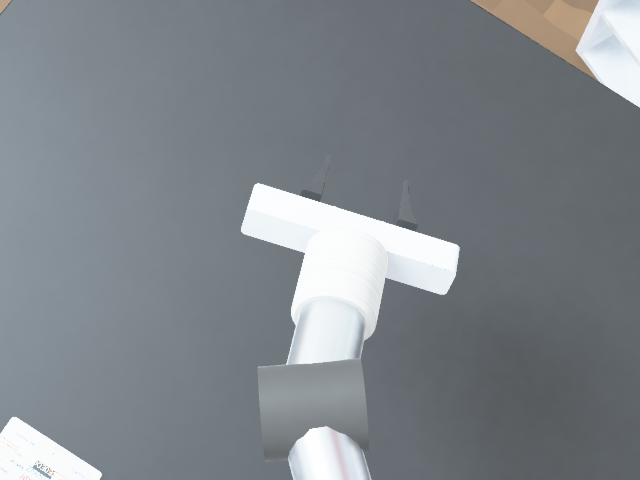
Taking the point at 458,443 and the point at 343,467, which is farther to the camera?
the point at 458,443

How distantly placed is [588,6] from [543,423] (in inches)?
39.11

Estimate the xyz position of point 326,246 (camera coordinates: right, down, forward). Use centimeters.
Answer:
(0.4, 0.4, 86.3)

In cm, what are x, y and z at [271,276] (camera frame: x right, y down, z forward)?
(-3.9, 3.0, 109.1)

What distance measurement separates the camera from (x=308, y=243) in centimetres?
88.6

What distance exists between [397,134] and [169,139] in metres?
0.191

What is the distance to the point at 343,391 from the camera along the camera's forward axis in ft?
2.558

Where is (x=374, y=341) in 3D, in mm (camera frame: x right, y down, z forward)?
(44, 82, 1078)

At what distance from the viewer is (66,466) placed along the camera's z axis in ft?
3.446

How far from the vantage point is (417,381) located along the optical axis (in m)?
1.069

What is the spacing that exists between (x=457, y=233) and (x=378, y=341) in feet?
0.366

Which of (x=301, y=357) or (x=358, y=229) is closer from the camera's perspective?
(x=301, y=357)

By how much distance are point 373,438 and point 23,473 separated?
0.904ft

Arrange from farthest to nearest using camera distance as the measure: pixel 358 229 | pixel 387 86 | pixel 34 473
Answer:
1. pixel 387 86
2. pixel 34 473
3. pixel 358 229

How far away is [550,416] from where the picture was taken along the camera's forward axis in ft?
3.485

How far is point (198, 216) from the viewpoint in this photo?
1.104m

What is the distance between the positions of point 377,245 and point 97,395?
312mm

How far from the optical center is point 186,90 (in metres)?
1.133

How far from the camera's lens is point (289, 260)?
109.5 cm

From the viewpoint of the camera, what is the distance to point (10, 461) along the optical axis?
3.448 ft

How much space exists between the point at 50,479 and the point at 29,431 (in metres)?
0.042

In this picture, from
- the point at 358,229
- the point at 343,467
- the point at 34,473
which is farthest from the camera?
the point at 34,473

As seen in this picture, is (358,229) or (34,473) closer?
(358,229)
